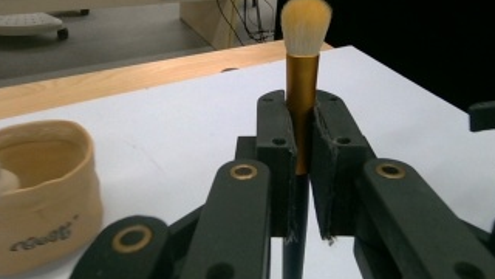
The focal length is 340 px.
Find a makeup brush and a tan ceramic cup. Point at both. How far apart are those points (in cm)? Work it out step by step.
Makeup brush: at (302, 61), depth ≈ 9.5 cm
Tan ceramic cup: at (34, 199), depth ≈ 19.9 cm
Offset across the image ≈ 16.4 cm
Depth offset = 19.9 − 9.5 = 10.4 cm
Straight-line distance = √(offset across the image² + depth offset²) = √(16.4² + 10.4²) = 19.4 cm
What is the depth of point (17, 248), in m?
0.211
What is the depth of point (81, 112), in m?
0.371
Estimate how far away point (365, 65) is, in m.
0.582
